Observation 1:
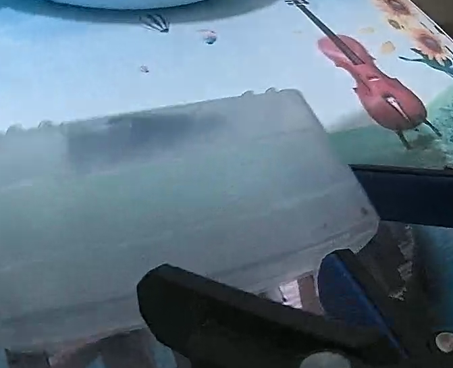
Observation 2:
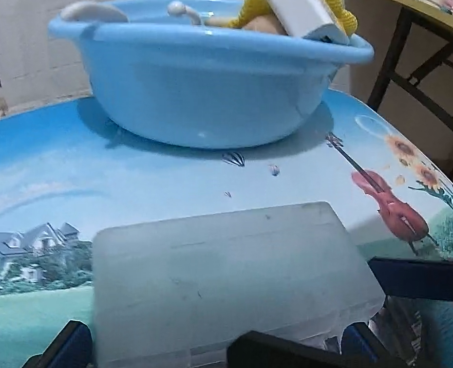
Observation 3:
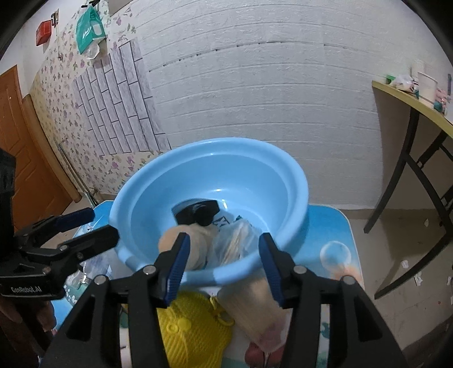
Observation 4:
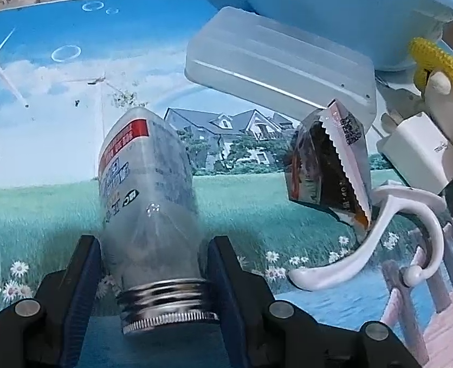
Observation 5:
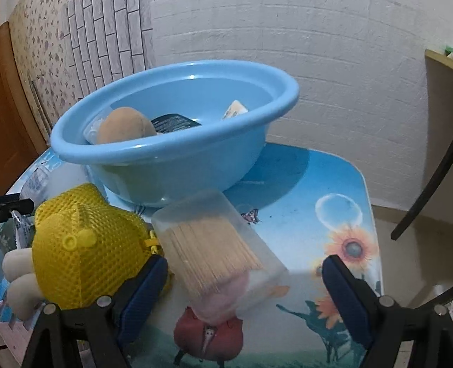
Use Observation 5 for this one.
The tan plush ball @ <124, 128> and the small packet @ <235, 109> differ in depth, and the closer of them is the tan plush ball.
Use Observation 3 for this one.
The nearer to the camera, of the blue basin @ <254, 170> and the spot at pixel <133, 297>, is the spot at pixel <133, 297>.
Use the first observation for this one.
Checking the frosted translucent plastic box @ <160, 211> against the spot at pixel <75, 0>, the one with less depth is the frosted translucent plastic box @ <160, 211>.
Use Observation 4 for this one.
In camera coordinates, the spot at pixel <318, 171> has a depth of 142 millimetres.
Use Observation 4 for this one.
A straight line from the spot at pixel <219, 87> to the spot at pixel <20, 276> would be 148 millimetres long.
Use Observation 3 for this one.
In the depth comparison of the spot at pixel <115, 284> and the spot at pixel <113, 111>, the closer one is the spot at pixel <115, 284>.
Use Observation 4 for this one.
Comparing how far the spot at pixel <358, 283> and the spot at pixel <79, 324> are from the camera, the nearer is the spot at pixel <79, 324>.
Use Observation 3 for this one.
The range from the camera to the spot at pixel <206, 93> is 588 millimetres.
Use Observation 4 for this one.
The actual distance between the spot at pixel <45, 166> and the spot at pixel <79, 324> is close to 93 millimetres.
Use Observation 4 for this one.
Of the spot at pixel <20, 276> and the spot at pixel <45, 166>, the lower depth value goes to the spot at pixel <20, 276>.
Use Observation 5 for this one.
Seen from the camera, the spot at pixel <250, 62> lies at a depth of 256 millimetres.
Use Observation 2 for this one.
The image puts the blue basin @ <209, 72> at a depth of 151 millimetres.
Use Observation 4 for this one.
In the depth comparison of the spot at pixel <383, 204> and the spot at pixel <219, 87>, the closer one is the spot at pixel <383, 204>.
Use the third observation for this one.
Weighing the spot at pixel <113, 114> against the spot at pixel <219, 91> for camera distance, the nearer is the spot at pixel <219, 91>.
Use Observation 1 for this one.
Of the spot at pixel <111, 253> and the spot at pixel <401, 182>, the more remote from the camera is the spot at pixel <401, 182>.
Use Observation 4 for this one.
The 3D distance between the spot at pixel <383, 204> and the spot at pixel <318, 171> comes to 40 millimetres.
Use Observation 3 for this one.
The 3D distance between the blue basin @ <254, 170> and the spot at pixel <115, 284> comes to 249 millimetres.
